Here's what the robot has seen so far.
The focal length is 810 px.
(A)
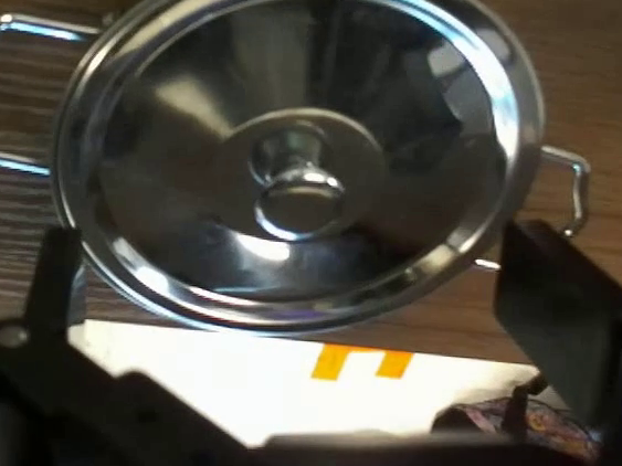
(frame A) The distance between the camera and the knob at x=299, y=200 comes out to 181 mm.
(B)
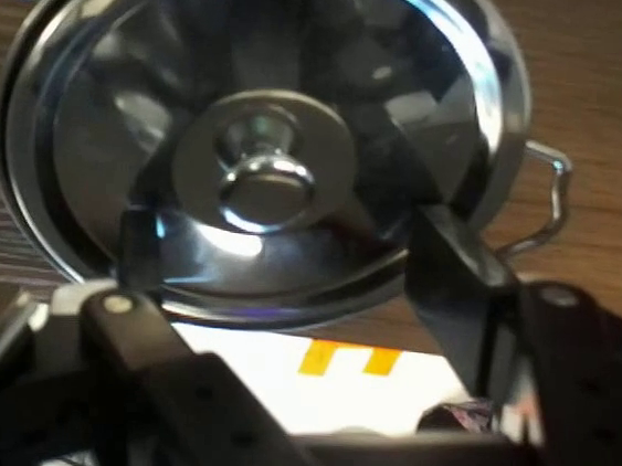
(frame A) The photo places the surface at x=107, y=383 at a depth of 96 mm.
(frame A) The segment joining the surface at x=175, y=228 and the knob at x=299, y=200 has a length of 30 mm.
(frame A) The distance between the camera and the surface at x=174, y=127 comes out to 168 mm.
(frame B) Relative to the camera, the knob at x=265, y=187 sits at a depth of 172 mm.
